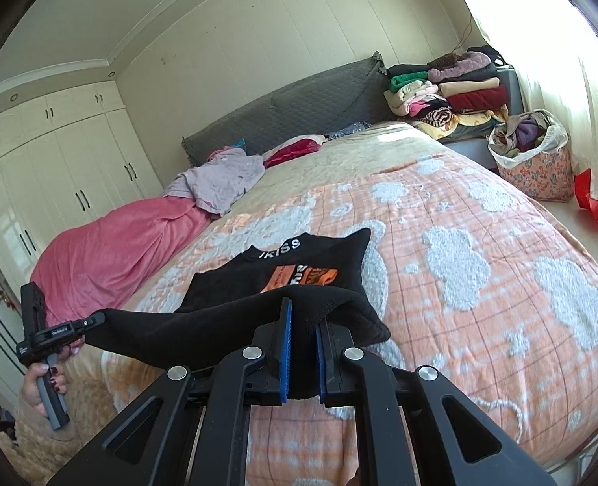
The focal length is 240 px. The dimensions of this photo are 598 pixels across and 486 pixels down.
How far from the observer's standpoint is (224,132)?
2.144m

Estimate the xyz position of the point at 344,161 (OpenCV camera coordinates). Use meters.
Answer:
(0.198, -0.355, 1.001)

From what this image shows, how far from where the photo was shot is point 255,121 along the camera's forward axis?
2.044 metres

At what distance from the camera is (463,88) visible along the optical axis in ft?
3.491

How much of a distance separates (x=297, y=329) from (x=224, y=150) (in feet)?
6.551

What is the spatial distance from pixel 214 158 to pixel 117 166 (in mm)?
1500

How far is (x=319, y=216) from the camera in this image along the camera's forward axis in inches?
23.72

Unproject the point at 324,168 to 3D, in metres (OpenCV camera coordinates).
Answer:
(0.112, -0.326, 1.027)

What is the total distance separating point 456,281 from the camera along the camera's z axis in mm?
252

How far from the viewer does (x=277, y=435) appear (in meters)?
0.192

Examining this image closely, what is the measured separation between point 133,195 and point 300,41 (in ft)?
8.073

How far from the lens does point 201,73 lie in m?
1.987

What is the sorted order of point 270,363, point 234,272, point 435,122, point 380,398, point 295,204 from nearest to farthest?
point 380,398 < point 270,363 < point 234,272 < point 295,204 < point 435,122

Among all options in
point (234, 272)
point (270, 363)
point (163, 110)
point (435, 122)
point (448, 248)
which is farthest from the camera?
point (163, 110)

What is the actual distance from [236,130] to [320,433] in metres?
2.396

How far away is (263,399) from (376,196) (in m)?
0.565

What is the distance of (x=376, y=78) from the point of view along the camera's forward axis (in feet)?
5.350

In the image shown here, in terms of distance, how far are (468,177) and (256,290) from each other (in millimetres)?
533

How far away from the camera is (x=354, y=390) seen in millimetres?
61

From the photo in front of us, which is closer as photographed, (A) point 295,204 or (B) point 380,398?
(B) point 380,398

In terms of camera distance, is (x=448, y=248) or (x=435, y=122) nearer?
(x=448, y=248)

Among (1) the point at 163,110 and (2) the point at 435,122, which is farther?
(1) the point at 163,110

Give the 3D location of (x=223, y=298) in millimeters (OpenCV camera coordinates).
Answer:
(-133, 98, 405)
